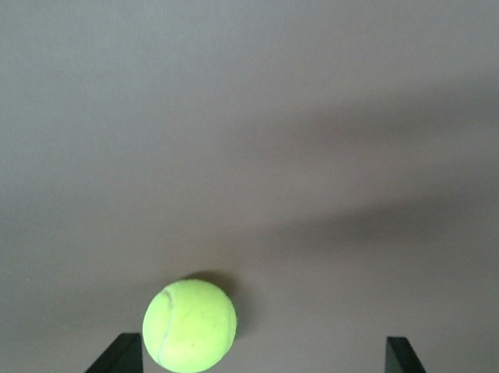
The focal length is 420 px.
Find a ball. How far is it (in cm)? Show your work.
Position in the image: (190, 318)
Edge pixels: (155, 360), (223, 292)
Span in pixels = √((223 - 155)² + (360 - 292)²) = 96 px
True span ≈ 6.4 cm
Depth = focal length · true span / span in pixels = 420 · 6.4 / 96 = 28.0 cm
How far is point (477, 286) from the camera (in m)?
0.344
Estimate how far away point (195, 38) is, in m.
0.285
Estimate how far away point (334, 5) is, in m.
0.281
